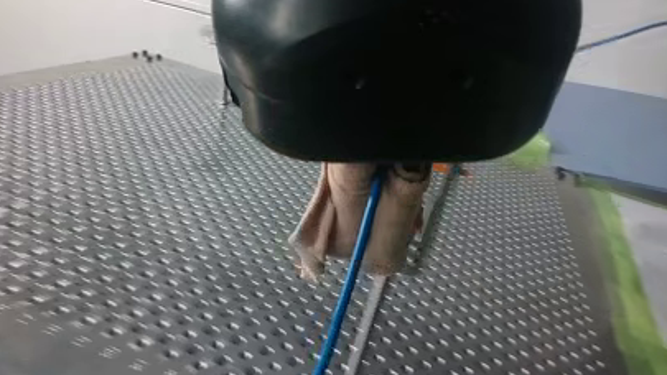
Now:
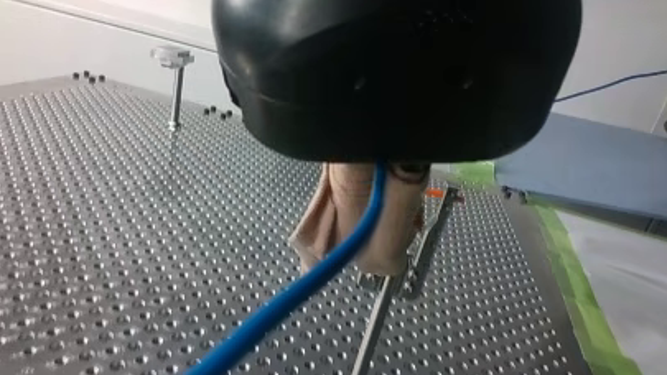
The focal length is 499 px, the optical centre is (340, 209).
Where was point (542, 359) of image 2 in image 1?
[572, 346]
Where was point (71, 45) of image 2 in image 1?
[133, 28]
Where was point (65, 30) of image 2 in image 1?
[127, 14]
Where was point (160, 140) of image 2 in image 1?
[209, 118]
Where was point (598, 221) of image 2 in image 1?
[660, 206]
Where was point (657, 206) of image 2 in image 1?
out of view
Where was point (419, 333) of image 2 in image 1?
[441, 312]
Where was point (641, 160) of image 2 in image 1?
out of view
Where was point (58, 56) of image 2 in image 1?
[121, 39]
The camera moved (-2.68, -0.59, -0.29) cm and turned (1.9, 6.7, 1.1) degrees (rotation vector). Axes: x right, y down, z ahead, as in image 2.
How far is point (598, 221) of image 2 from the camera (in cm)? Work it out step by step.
Same point in image 1: (660, 206)
Lens distortion: small
With the camera's turn undone = (660, 206) rotated by (-1.9, -6.7, -1.1) degrees = (583, 217)
Shift in x = 583 - 598 = -15 px
Pixels from centre = 583 - 340 = 243 px
Depth = (focal length · move right - pixels from centre · move ahead) / shift = (499 · (-2.68) - 243 · (-0.29)) / (-15) = (-1337.32 - (-70.47)) / (-15) = -1266.85 / (-15) = 84.5 cm
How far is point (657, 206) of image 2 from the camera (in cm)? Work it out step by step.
Same point in image 1: out of view, so can't triangulate
Depth ≈ 86.4 cm
